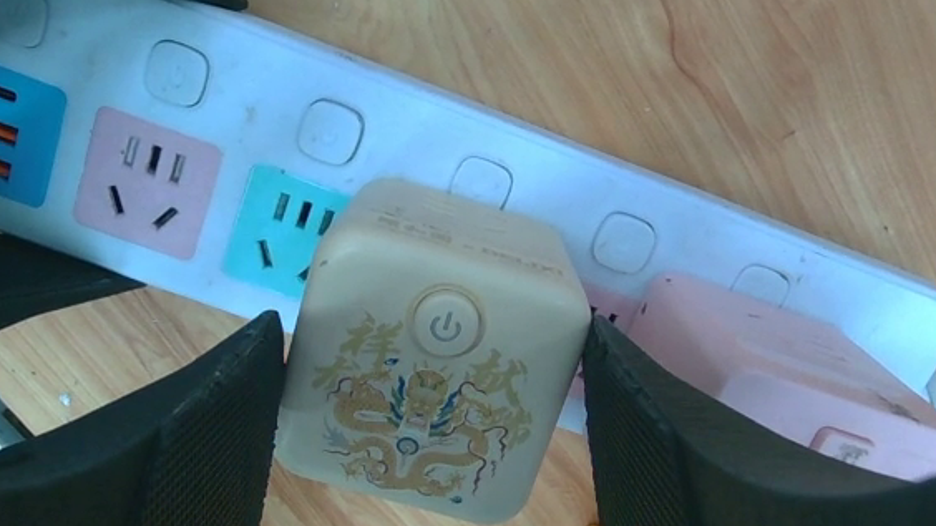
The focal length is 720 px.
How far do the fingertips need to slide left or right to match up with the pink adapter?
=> 6.8 cm to the right.
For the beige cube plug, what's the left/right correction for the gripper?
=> 0.2 cm to the right.
